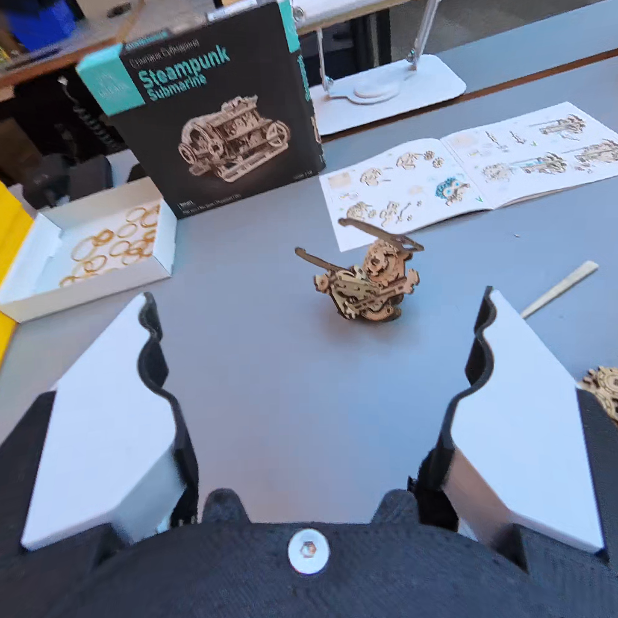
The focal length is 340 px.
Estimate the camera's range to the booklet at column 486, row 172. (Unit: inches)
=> 14.0 in
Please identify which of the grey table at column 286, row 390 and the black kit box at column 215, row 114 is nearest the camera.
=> the grey table
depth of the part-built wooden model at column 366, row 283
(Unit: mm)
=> 275 mm
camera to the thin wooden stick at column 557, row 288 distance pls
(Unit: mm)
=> 259 mm
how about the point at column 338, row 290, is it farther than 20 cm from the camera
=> yes
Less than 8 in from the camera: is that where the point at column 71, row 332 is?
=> no
